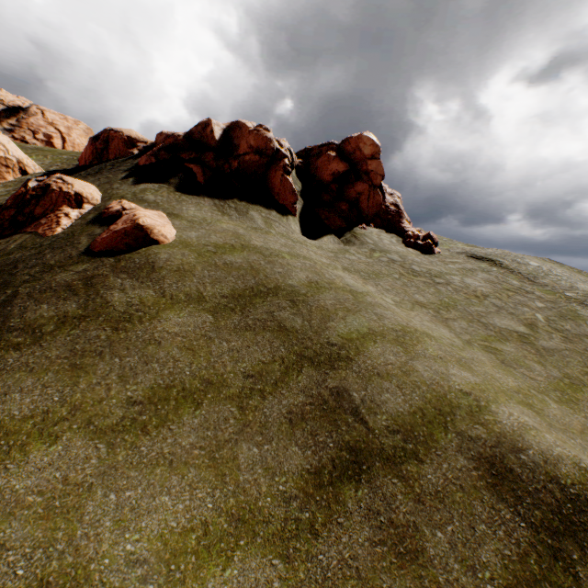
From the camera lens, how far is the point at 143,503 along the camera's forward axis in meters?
5.88

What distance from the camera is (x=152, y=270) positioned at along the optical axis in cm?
1098

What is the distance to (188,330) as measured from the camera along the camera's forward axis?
953cm

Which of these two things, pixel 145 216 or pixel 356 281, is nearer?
pixel 145 216

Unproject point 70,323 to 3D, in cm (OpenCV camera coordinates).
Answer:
(-668, 89, 878)

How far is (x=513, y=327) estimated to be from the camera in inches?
635

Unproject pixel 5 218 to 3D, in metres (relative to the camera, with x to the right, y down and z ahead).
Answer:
(-14.16, -3.71, 14.41)

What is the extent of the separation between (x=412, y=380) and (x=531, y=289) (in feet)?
57.4

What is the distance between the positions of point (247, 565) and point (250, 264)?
9.90 m

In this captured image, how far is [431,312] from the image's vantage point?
15.7 metres

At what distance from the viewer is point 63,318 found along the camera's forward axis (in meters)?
8.91

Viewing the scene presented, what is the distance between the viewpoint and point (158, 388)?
789 cm

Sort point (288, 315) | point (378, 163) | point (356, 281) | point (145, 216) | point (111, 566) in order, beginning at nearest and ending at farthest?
point (111, 566)
point (288, 315)
point (145, 216)
point (356, 281)
point (378, 163)

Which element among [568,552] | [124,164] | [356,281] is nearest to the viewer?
[568,552]

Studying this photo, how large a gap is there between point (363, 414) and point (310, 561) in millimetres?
3390

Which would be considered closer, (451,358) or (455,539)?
(455,539)

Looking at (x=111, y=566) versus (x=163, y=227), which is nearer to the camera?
(x=111, y=566)

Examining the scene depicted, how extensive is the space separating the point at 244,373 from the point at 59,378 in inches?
185

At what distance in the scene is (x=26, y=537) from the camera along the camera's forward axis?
5.09 meters

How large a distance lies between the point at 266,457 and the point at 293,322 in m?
4.71

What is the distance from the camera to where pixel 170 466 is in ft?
21.5

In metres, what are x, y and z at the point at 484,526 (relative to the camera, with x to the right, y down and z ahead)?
(4.09, 5.00, 6.31)

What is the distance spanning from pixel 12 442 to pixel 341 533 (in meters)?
7.16
